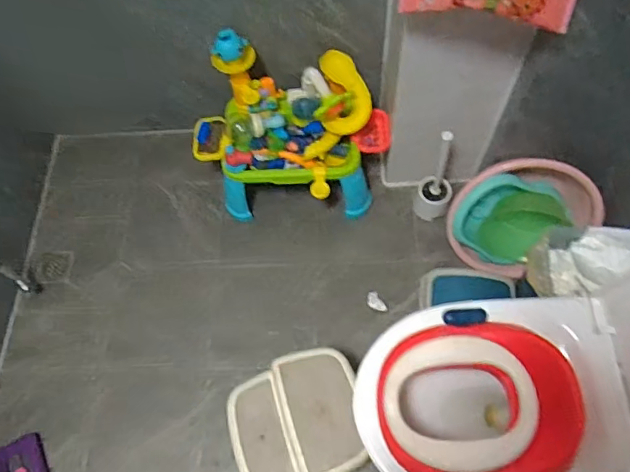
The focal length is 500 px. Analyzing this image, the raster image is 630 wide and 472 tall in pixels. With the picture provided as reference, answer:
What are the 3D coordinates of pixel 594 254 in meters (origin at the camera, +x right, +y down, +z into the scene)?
(0.587, 0.039, 1.038)

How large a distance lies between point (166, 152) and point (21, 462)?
885 mm

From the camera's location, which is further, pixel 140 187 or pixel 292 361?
pixel 140 187

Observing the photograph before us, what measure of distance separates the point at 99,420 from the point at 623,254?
125.6 centimetres

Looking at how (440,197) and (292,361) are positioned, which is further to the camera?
(440,197)

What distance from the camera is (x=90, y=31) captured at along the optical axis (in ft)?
4.51

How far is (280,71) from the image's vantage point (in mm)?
1289

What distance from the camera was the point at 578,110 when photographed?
1041mm

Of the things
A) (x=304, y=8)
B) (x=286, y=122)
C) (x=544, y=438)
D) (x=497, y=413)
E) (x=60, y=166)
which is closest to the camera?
(x=544, y=438)

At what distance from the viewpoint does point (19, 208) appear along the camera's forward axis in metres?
1.37

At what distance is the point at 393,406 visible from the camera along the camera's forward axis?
812 millimetres

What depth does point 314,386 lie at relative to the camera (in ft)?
3.43

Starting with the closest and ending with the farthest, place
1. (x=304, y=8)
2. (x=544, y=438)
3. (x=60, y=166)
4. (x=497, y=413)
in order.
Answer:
(x=544, y=438)
(x=497, y=413)
(x=304, y=8)
(x=60, y=166)

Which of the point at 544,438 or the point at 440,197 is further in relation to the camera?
the point at 440,197

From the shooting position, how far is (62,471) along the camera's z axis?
1.17 m

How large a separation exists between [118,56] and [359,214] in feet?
2.72

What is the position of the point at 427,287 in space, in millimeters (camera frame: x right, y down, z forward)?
(295, 134, 1301)

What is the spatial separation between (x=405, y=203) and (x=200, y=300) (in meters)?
0.64

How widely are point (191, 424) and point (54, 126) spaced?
921mm

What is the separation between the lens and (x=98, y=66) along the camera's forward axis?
1.42 metres

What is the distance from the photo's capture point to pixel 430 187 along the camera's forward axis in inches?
52.39

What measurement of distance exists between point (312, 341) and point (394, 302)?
0.24m

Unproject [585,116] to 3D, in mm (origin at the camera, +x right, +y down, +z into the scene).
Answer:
(571, -252, 1046)
